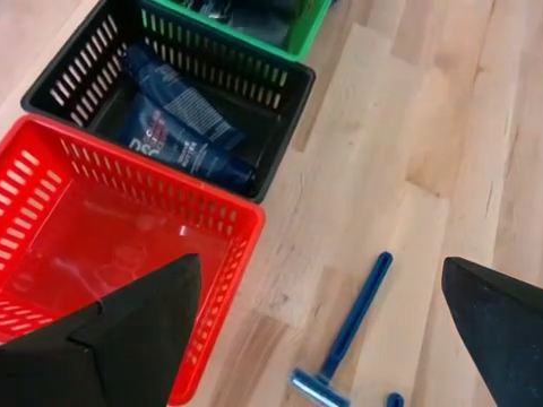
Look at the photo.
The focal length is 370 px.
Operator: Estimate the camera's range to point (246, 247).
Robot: About 21.0 centimeters.
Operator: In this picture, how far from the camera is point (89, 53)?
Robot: About 26.1 centimeters.
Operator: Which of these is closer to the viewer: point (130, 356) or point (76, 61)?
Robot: Point (130, 356).
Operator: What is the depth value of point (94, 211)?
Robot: About 25.7 centimeters.
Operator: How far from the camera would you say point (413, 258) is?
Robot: About 28.8 centimeters.
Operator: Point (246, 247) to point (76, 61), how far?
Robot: About 17.4 centimeters.
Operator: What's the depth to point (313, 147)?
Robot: About 30.6 centimeters.
